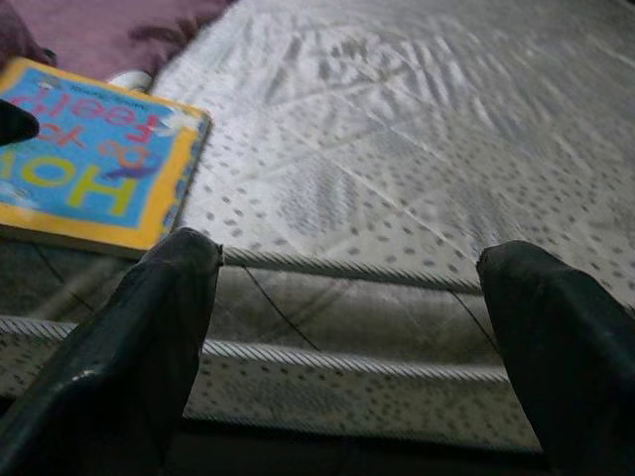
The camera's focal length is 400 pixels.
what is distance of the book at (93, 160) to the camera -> 300 millimetres
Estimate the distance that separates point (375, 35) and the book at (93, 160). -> 534 millimetres
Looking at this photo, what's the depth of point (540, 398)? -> 77 millimetres
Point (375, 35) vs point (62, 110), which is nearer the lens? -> Point (62, 110)
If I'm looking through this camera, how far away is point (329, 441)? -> 405 millimetres
